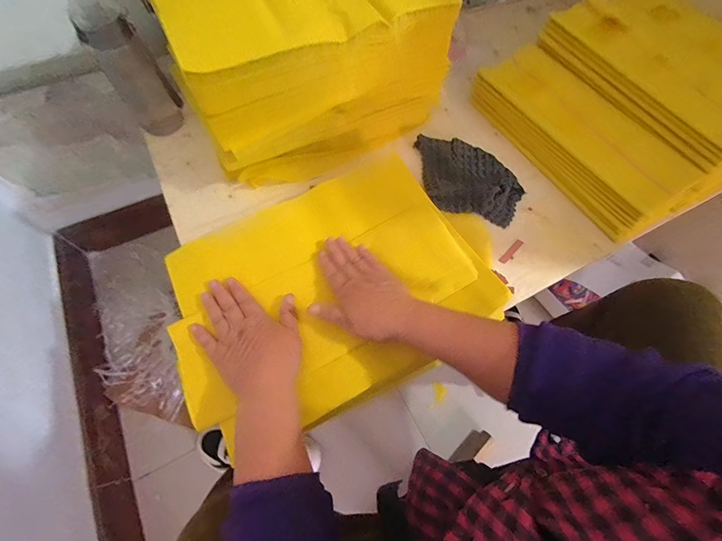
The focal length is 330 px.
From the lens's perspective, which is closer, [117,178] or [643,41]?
[643,41]

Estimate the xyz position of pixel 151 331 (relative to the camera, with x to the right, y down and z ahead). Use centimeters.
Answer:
(-52.6, 15.4, 83.1)

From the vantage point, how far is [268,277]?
0.434 metres

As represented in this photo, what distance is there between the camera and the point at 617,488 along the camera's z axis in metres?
0.216

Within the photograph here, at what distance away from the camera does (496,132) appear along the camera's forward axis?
0.609m

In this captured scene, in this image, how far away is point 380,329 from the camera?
1.134 ft

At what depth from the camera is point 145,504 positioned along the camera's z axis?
687mm

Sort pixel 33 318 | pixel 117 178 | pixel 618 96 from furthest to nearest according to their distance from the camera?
pixel 117 178 → pixel 33 318 → pixel 618 96

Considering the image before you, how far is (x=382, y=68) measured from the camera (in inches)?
17.90

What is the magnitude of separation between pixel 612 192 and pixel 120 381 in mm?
1043

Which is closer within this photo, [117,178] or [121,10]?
[121,10]

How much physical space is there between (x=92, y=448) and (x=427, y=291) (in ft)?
2.349

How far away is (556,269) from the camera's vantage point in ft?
1.612

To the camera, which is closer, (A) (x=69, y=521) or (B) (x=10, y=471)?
(B) (x=10, y=471)

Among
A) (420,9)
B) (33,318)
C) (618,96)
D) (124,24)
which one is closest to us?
(420,9)

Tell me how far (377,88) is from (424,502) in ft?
1.719

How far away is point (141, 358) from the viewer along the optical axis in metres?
0.791

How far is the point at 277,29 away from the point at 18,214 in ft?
2.498

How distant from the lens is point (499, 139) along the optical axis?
607mm

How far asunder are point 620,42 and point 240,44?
603 millimetres

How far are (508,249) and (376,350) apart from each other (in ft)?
0.851

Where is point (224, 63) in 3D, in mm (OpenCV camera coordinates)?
(-148, -224, 358)

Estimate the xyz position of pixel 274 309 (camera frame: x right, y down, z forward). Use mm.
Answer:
(-107, 49, 410)
